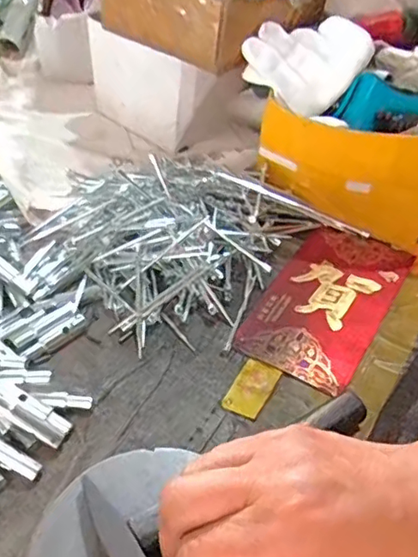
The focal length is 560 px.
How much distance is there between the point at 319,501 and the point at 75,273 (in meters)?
0.274

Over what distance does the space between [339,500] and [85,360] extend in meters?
0.217

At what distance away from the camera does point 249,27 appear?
465mm

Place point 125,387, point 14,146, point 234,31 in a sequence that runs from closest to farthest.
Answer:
point 125,387 < point 234,31 < point 14,146

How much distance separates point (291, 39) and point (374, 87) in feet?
0.264

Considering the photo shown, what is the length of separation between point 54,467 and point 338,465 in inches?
6.84

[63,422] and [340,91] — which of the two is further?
[340,91]

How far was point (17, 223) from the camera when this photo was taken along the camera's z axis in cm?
47.0

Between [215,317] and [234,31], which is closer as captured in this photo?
[215,317]

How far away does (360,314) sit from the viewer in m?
0.414

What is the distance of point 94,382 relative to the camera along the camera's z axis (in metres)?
0.365

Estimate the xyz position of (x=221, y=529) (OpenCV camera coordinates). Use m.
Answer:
(0.005, 0.100, 0.214)

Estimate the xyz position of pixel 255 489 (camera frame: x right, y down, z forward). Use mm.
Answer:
(19, 85, 220)

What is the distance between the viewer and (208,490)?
8.95 inches

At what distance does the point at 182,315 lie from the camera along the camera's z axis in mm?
405

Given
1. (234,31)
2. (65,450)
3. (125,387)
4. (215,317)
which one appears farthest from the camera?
(234,31)

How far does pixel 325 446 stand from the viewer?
0.245m

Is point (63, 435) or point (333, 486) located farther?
point (63, 435)

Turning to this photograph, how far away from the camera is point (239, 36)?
46.6 centimetres

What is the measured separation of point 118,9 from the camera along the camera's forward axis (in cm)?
50.1

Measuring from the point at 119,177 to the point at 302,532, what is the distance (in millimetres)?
326

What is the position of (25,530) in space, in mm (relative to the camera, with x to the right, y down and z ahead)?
(-99, 135, 290)

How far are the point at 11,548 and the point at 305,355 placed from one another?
217 mm
